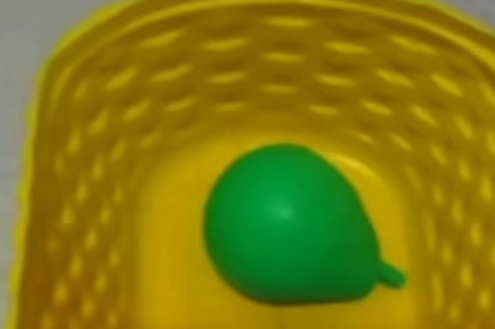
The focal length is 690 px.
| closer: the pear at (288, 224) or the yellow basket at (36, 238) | yellow basket |
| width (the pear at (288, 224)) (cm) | 6.1 |
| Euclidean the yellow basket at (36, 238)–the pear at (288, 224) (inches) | 3.6 |
